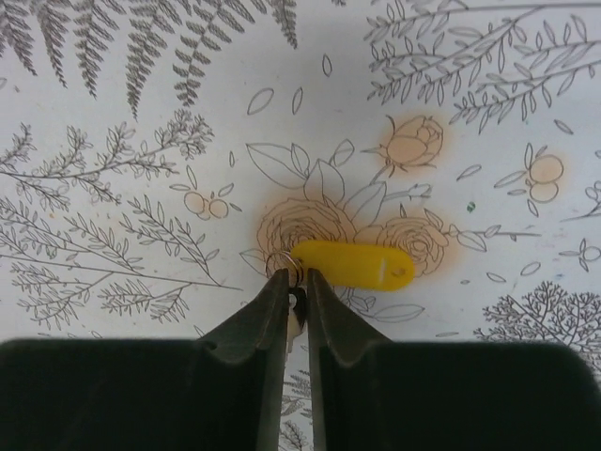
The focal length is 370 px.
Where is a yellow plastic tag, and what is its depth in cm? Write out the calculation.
Position in the image: (352, 264)
Edge pixels: (286, 260), (414, 270)
Apparent span = √((414 - 286)² + (270 - 260)²) = 128 px
Real span ≈ 5.1 cm
Depth = focal length · real span / apparent span = 370 · 5.1 / 128 = 14.7 cm
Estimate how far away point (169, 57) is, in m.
0.13
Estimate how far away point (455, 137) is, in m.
0.12
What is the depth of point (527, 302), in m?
0.14
